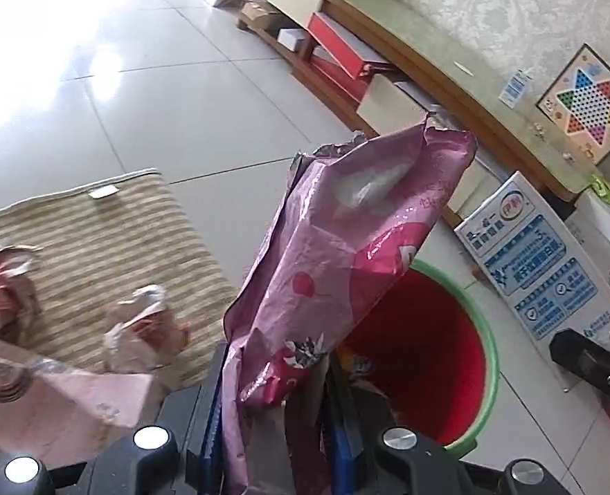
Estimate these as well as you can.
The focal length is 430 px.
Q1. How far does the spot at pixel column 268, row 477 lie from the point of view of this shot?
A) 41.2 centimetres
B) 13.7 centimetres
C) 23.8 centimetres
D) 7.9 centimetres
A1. D)

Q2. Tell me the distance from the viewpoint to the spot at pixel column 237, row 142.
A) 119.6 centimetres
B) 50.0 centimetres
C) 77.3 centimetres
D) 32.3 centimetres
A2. A)

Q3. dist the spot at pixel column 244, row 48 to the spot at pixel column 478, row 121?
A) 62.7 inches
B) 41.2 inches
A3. B)

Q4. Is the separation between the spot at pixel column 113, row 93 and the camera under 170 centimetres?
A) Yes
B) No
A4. A)

